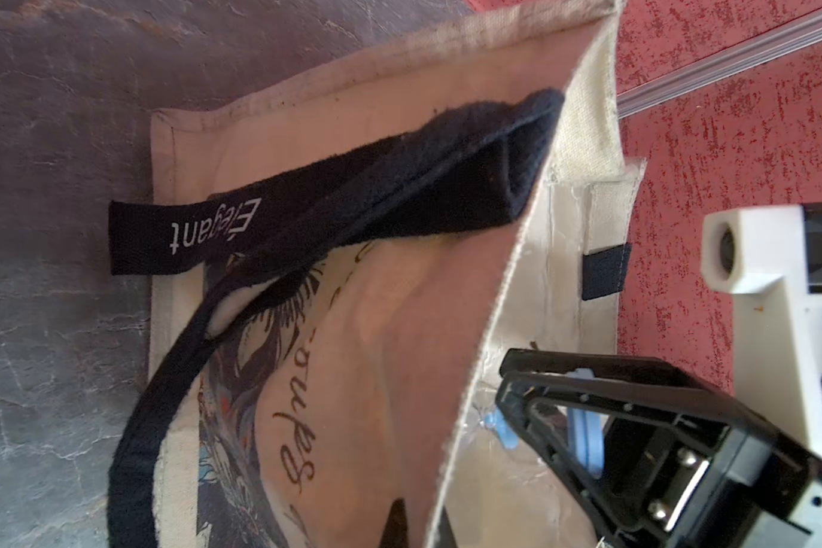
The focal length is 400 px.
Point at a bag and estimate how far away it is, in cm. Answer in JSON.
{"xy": [307, 343], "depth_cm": 13.3}
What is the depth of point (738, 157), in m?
0.70
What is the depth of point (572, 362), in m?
0.21
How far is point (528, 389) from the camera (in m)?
0.17
